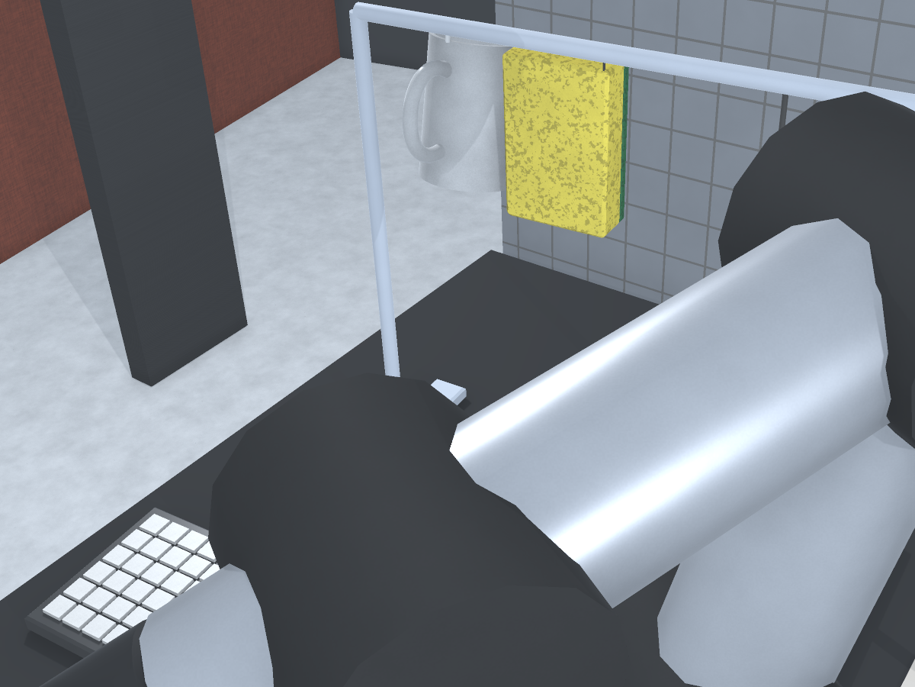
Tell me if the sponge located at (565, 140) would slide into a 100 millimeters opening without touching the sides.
Yes.
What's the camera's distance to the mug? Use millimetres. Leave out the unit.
772
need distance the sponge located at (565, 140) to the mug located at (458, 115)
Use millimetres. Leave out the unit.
75
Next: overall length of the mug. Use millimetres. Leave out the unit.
98
